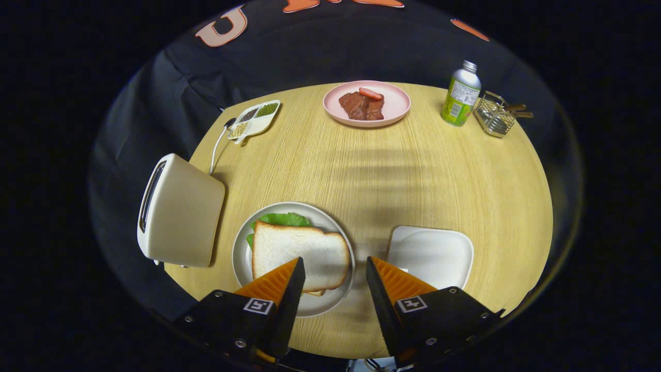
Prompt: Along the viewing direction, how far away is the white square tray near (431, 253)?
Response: 202 mm

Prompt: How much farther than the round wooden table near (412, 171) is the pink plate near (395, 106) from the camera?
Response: 67 mm

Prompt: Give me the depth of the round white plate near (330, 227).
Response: 238 mm

